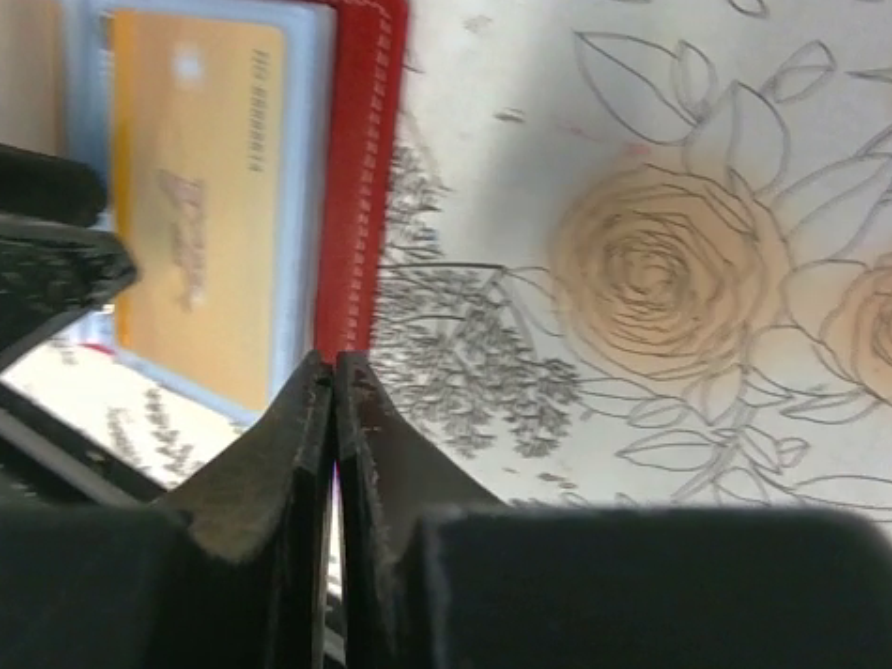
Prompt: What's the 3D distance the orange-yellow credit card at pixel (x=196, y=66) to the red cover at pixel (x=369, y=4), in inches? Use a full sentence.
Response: The 3D distance between the orange-yellow credit card at pixel (x=196, y=66) and the red cover at pixel (x=369, y=4) comes to 1.7 in.

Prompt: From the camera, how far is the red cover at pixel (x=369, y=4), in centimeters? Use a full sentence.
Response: Measured from the camera, the red cover at pixel (x=369, y=4) is 16.1 cm away.

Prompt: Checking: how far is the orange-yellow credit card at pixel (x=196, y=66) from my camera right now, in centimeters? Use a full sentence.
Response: From the viewpoint of this photo, the orange-yellow credit card at pixel (x=196, y=66) is 18.2 cm away.

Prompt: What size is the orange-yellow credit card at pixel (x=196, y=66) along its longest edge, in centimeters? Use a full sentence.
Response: The actual length of the orange-yellow credit card at pixel (x=196, y=66) is close to 8.9 cm.

